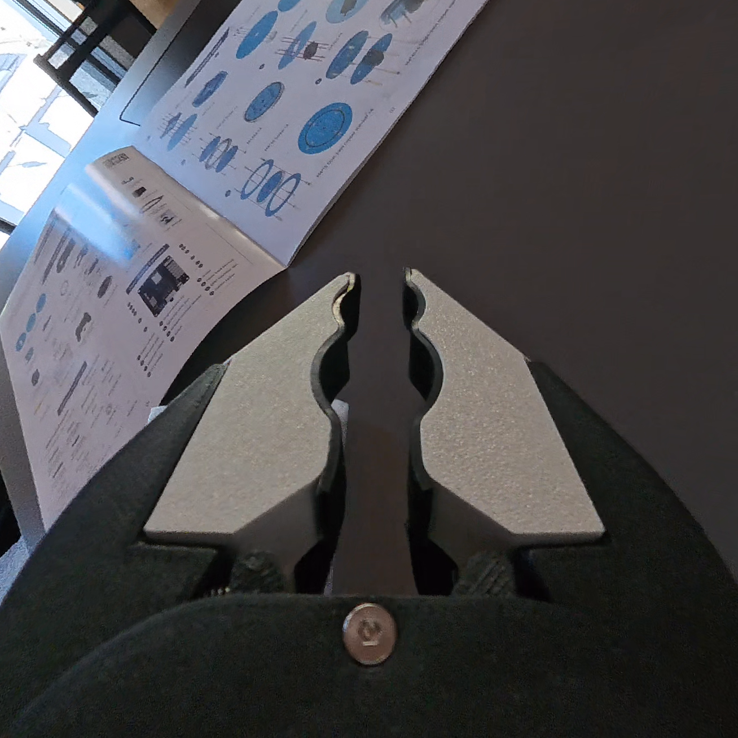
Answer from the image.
Find which of the point at (613,76) and the point at (135,332) lies farther from the camera. Return JSON. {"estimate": "point at (135,332)"}
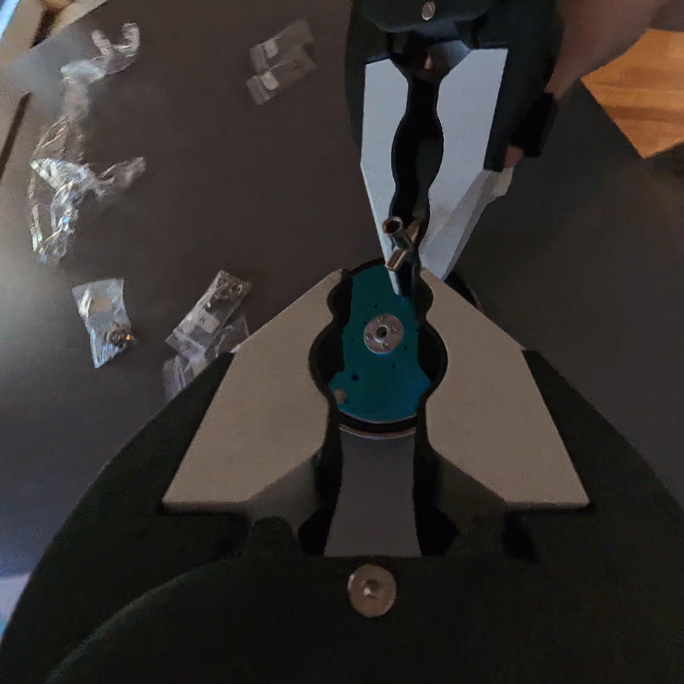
Find which of the point at (660,304) and the point at (355,187) lies farther from the camera. Return JSON. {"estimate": "point at (355,187)"}
